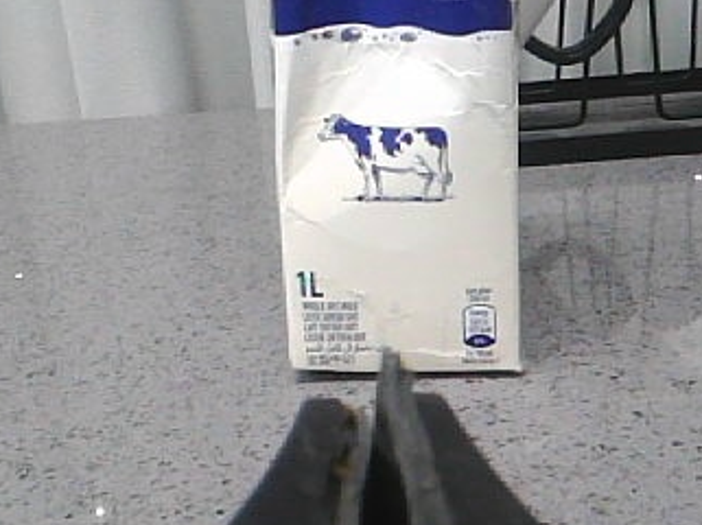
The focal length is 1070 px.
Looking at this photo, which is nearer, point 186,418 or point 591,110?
point 186,418

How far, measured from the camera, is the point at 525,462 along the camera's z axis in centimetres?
30.2

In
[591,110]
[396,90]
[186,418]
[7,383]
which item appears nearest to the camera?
[396,90]

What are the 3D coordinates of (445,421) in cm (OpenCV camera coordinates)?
(0.9, 1.5, 10.3)

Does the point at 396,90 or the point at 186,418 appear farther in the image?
the point at 186,418

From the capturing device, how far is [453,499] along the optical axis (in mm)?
88

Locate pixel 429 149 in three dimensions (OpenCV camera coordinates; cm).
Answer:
(2.3, -3.3, 31.7)

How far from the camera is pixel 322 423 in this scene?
10.2 cm

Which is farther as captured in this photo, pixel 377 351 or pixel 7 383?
pixel 7 383

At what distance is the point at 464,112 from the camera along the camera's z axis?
312 millimetres

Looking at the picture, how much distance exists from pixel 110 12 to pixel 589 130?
324 millimetres

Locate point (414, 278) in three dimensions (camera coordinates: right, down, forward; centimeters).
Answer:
(2.0, 0.5, 33.4)

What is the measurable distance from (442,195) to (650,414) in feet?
0.293

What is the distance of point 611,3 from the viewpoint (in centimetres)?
56.7

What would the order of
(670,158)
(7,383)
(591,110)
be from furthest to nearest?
(591,110) > (670,158) > (7,383)

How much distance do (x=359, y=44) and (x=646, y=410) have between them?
0.452ft

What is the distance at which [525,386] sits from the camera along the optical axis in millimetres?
341

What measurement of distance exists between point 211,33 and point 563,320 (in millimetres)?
419

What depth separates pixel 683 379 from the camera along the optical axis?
33.8cm

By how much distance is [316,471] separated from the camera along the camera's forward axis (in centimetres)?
9.2

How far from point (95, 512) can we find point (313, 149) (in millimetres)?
120

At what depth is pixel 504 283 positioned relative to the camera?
33.2 centimetres

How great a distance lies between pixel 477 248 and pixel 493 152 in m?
0.031
